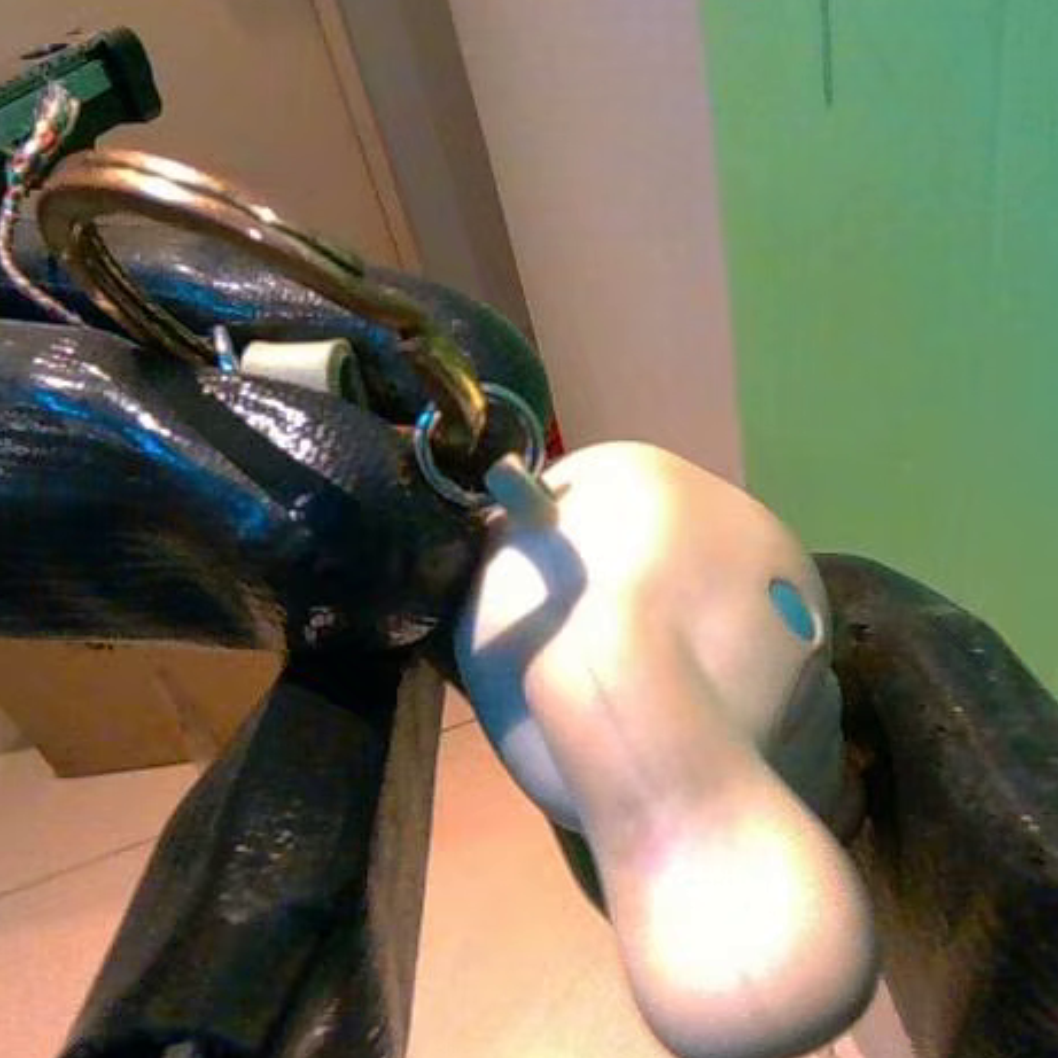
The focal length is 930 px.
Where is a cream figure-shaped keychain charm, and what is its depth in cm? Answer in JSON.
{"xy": [643, 646], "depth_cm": 6.4}
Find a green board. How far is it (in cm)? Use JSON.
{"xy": [999, 182], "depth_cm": 22.6}
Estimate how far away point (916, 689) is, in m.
0.069
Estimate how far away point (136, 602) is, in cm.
7.4
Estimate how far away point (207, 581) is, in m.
0.071
